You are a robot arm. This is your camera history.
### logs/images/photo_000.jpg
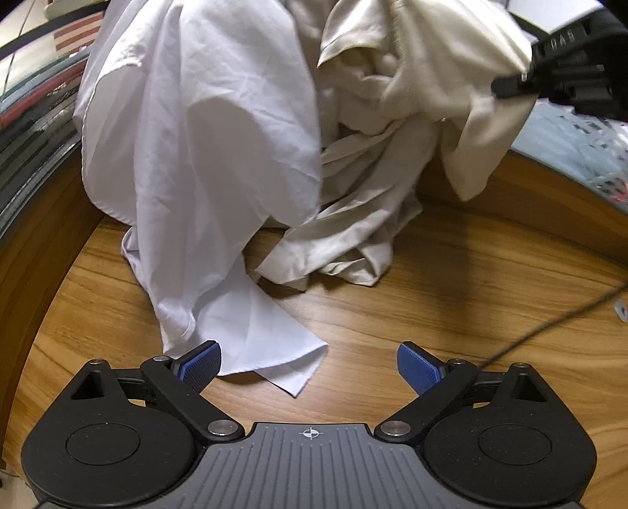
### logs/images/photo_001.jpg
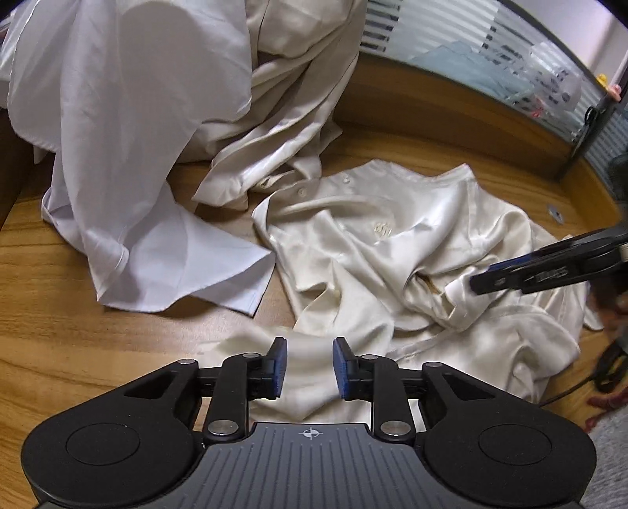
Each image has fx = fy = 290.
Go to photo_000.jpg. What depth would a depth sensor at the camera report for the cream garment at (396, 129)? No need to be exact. Approximately 30 centimetres
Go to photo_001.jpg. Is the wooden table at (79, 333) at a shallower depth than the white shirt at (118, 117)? No
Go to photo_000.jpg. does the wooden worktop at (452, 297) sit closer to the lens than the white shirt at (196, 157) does No
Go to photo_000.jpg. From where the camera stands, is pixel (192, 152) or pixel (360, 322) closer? Pixel (192, 152)
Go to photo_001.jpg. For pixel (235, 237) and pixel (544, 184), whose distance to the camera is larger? Pixel (544, 184)
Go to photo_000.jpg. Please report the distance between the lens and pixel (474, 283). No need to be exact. Approximately 38 centimetres
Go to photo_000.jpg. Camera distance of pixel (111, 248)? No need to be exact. Approximately 37 centimetres
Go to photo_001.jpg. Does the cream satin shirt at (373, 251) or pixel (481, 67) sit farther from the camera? Pixel (481, 67)
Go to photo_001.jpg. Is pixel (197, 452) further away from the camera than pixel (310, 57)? No
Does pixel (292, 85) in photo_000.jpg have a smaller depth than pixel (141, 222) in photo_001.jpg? Yes
